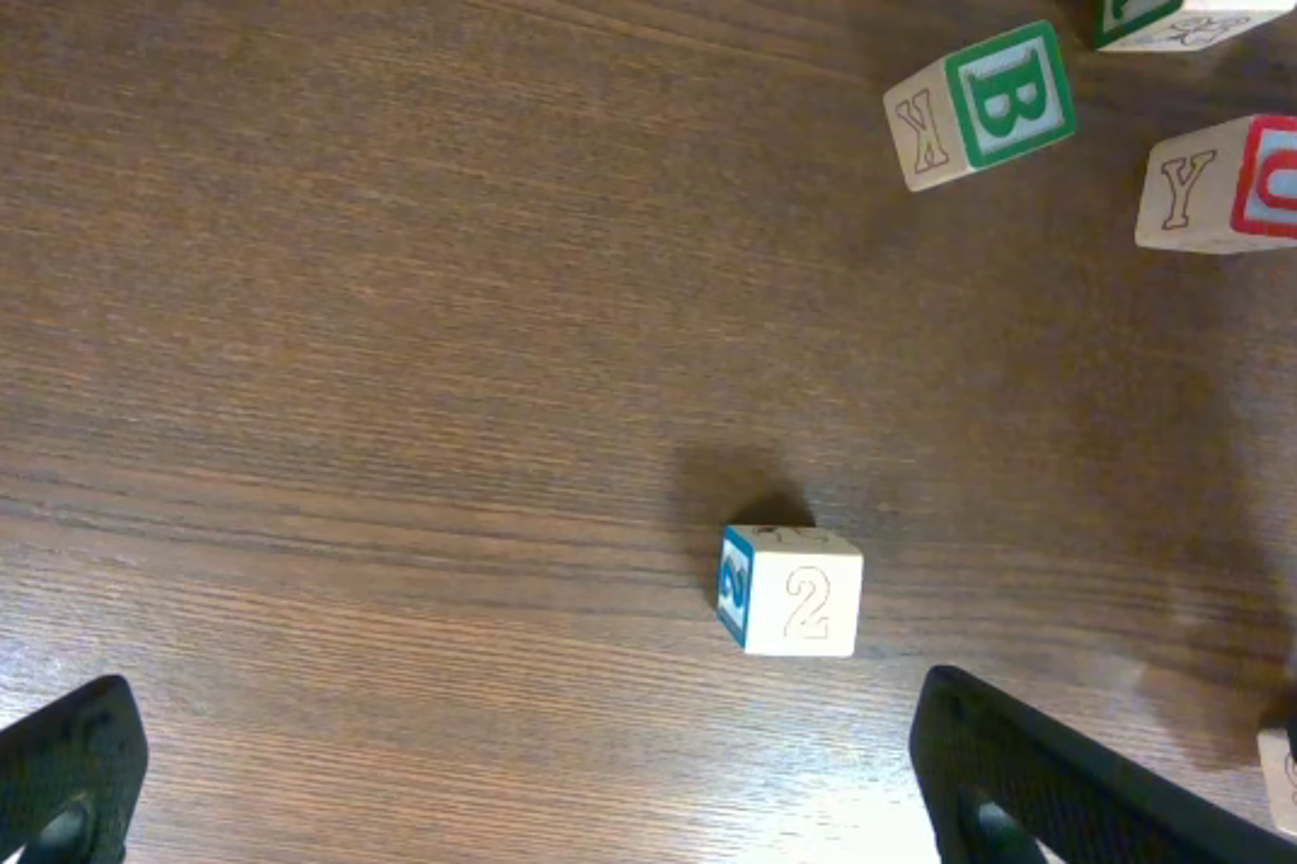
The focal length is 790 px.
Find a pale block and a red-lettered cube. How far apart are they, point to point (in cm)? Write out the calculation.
Pale block: at (792, 594), depth ~ 21.1 cm
Red-lettered cube: at (1235, 187), depth ~ 20.4 cm
Gap across the image ~ 15.7 cm
Depth gap = 21.1 - 20.4 = 0.7 cm
Straight-line distance = sqrt(gap across the image**2 + depth gap**2) = sqrt(15.7**2 + 0.7**2) = 15.7 cm
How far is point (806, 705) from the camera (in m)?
0.25
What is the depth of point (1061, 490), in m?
0.24
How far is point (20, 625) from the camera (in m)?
0.23
